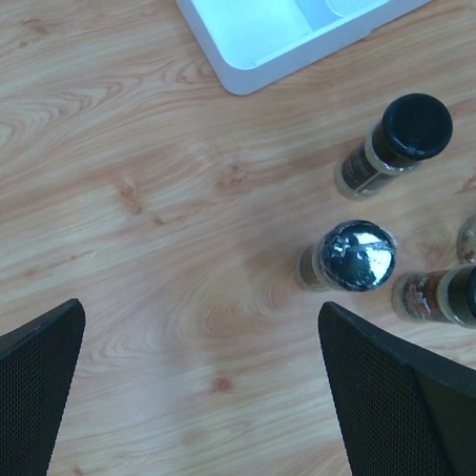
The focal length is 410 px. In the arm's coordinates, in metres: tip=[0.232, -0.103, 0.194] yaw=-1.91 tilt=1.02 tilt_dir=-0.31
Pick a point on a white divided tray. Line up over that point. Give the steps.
White divided tray: at (255, 41)
Where the gripper would land: (211, 316)
Error right in the image ≈ 0.039 m
Error up in the image ≈ 0.235 m
Image right, in the arm's axes = (cos(yaw), sin(yaw)) = (cos(-1.91), sin(-1.91)) = (-0.333, -0.943)
Image up, in the arm's axes = (-sin(yaw), cos(yaw)) = (0.943, -0.333)
Move = error right × image right + error up × image up = 0.039 × (-0.333, -0.943) + 0.235 × (0.943, -0.333) = (0.209, -0.115) m
New position = tip + move = (0.232, -0.103) + (0.209, -0.115) = (0.441, -0.218) m
Length of the move = √(0.209² + (-0.115)²) = 0.239 m
Lined up before the move (within 0.02 m)? 0.239 ≥ 0.02, so no
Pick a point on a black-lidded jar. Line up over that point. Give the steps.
Black-lidded jar: at (414, 130)
Where the gripper would land: (211, 316)
Error right in the image ≈ 0.121 m
Error up in the image ≈ 0.105 m
Image right, in the arm's axes = (cos(yaw), sin(yaw)) = (cos(-1.91), sin(-1.91)) = (-0.333, -0.943)
Image up, in the arm's axes = (-sin(yaw), cos(yaw)) = (0.943, -0.333)
Move = error right × image right + error up × image up = 0.121 × (-0.333, -0.943) + 0.105 × (0.943, -0.333) = (0.059, -0.149) m
New position = tip + move = (0.232, -0.103) + (0.059, -0.149) = (0.291, -0.252) m
Length of the move = √(0.059² + (-0.149)²) = 0.160 m
Lined up before the move (within 0.02 m)? 0.160 ≥ 0.02, so no
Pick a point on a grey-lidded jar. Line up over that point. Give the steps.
Grey-lidded jar: at (351, 260)
Where the gripper would land: (211, 316)
Error right in the image ≈ 0.080 m
Error up in the image ≈ 0.029 m
Image right, in the arm's axes = (cos(yaw), sin(yaw)) = (cos(-1.91), sin(-1.91)) = (-0.333, -0.943)
Image up, in the arm's axes = (-sin(yaw), cos(yaw)) = (0.943, -0.333)
Move = error right × image right + error up × image up = 0.080 × (-0.333, -0.943) + 0.029 × (0.943, -0.333) = (0.001, -0.085) m
New position = tip + move = (0.232, -0.103) + (0.001, -0.085) = (0.233, -0.188) m
Length of the move = √(0.001² + (-0.085)²) = 0.085 m
Lined up before the move (within 0.02 m)? 0.085 ≥ 0.02, so no
